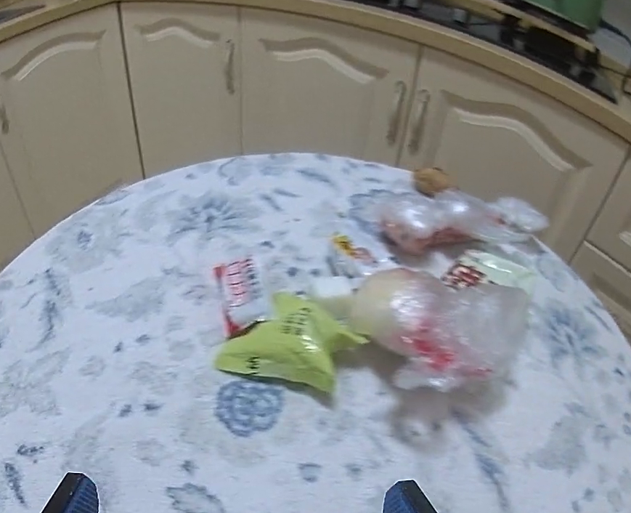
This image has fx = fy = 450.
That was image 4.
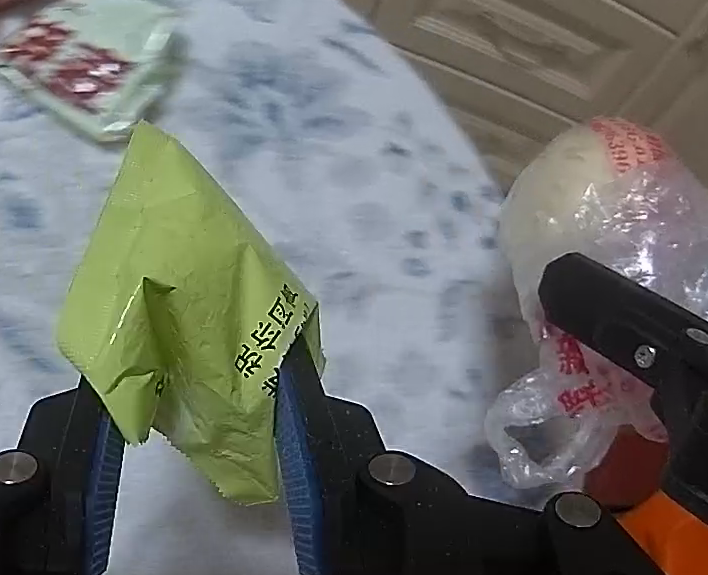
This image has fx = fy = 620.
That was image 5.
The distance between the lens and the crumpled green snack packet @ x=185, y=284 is 105 mm.
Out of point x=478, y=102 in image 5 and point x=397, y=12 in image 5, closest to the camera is point x=397, y=12 in image 5.
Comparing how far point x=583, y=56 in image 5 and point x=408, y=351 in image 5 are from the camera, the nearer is point x=408, y=351 in image 5.
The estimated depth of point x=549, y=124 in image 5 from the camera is 956 mm.
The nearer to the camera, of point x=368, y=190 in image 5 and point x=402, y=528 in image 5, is point x=402, y=528 in image 5.
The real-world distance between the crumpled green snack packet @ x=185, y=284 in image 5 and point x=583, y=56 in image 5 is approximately 863 mm.
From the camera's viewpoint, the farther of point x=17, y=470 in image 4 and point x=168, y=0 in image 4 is point x=168, y=0 in image 4.
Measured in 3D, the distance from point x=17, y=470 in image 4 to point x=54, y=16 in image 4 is 1099 mm.
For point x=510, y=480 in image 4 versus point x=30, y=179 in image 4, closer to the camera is point x=510, y=480 in image 4.
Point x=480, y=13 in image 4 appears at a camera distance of 903 mm.
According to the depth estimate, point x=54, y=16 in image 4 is 883 mm from the camera.
